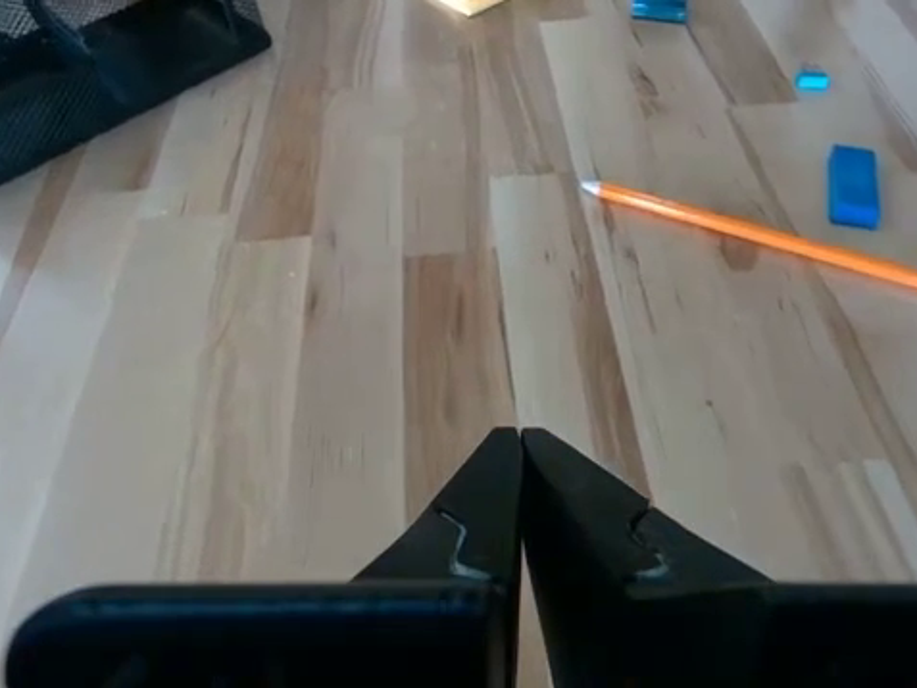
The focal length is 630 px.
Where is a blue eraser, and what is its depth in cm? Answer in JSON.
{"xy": [850, 162], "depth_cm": 30.6}
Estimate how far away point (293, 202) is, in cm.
31.9
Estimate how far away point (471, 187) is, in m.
0.319
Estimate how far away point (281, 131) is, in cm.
35.2
